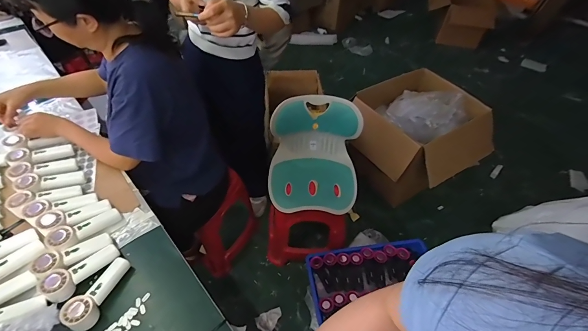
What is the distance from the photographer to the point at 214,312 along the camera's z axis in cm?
67.9

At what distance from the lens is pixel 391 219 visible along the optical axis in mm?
1667

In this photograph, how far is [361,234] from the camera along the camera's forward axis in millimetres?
1515

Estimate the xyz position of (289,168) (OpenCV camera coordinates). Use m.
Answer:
(-0.019, 0.012, 1.266)

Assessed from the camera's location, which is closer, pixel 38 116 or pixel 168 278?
pixel 168 278

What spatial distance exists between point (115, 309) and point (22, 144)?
0.607 metres

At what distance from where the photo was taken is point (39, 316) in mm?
597

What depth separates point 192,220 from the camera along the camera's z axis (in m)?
1.219

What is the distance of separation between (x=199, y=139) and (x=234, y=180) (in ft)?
1.145

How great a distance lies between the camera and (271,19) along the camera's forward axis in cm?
91.4

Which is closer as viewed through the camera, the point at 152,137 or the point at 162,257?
the point at 162,257

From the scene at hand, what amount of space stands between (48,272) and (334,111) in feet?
2.993

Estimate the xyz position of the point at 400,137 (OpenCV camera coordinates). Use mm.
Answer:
(470, -122, 1362)

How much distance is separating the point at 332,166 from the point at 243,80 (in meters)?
0.496

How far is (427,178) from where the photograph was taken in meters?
1.427

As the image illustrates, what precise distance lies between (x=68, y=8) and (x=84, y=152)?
1.424 feet

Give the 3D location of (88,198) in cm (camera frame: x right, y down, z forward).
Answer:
(-54.4, 8.8, 81.7)

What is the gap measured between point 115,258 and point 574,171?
8.025 ft

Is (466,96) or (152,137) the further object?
(466,96)

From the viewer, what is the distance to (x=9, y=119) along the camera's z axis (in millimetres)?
933

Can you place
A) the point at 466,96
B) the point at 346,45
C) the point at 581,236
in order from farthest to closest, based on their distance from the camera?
the point at 346,45 > the point at 466,96 > the point at 581,236

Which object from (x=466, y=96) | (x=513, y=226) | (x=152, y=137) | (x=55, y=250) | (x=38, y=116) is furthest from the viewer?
(x=466, y=96)

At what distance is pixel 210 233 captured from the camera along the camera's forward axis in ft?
4.231
